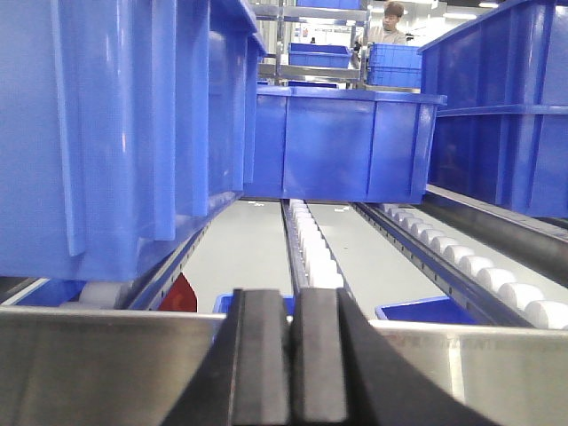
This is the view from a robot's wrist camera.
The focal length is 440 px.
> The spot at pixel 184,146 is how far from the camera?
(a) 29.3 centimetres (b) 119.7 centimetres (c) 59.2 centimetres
a
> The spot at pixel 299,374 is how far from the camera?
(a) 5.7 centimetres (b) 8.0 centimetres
b
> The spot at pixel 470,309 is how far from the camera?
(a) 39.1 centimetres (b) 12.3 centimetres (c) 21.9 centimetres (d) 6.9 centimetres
a
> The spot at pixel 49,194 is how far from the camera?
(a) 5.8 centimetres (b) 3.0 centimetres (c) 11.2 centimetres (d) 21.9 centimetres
d
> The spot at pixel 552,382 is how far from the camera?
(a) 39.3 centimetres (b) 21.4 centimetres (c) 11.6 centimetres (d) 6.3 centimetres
b
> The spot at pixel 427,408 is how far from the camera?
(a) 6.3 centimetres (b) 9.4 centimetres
a
